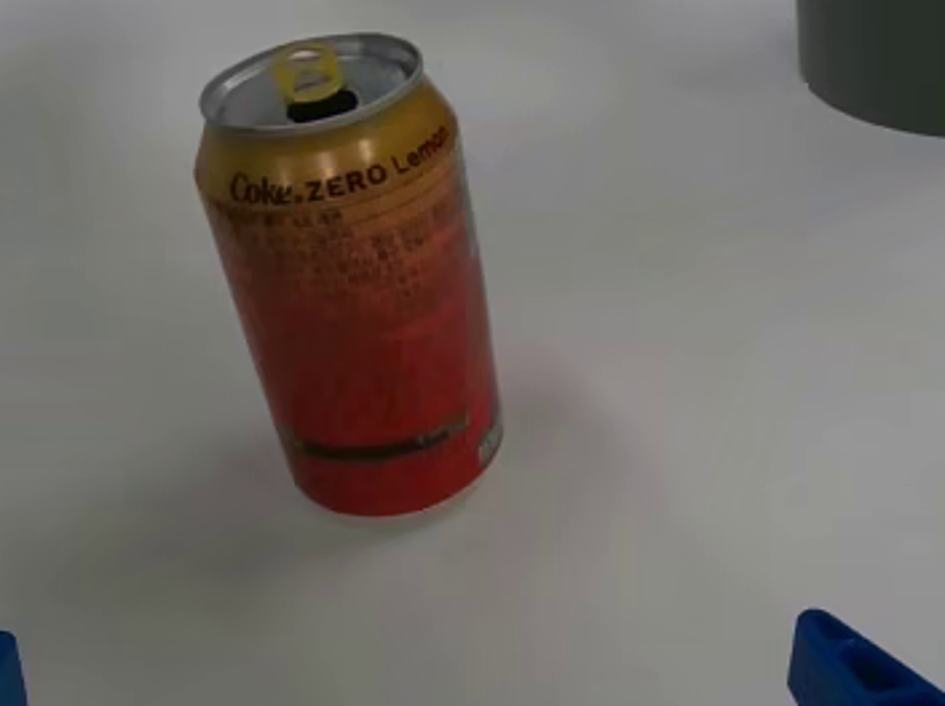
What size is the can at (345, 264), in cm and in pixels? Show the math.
Real size ~ 12.5 cm
Endpoints: (308, 42), (387, 515)
Apparent size = sqrt((387 - 308)**2 + (515 - 42)**2) = 480 px
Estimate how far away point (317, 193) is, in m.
0.23
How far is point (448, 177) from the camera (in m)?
0.25
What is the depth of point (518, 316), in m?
0.37
